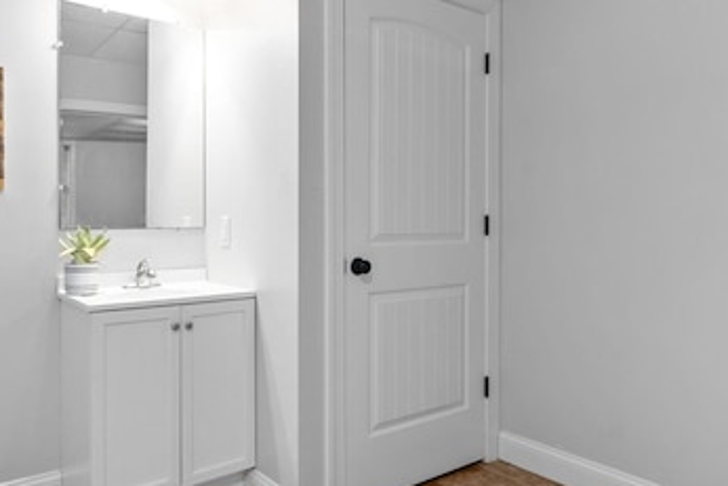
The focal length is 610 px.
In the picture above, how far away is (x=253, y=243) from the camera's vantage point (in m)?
2.52

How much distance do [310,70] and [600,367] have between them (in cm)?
172

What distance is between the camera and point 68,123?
247 cm

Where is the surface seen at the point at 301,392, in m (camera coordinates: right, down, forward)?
(-0.24, 0.56, 2.33)

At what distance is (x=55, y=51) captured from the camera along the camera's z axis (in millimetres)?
2434

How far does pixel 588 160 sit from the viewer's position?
8.62ft

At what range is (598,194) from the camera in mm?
2599

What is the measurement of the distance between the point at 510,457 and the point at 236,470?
1319mm

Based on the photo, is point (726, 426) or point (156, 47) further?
point (156, 47)

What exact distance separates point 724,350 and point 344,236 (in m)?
1.45

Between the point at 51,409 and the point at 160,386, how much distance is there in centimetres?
58

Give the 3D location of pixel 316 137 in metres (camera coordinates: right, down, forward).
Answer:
(-0.19, -0.41, 2.32)

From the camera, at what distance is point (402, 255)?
103 inches

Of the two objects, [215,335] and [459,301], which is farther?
[459,301]

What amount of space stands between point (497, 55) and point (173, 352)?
6.59 feet

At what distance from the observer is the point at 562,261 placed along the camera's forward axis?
9.01 feet

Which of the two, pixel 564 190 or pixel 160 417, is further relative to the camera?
pixel 564 190

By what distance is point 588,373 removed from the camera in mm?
2676

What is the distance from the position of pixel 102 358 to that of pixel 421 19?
1888 mm

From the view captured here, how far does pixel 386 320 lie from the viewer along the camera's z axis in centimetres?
259

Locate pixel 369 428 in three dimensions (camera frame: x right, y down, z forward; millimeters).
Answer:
(18, 758, 2541)
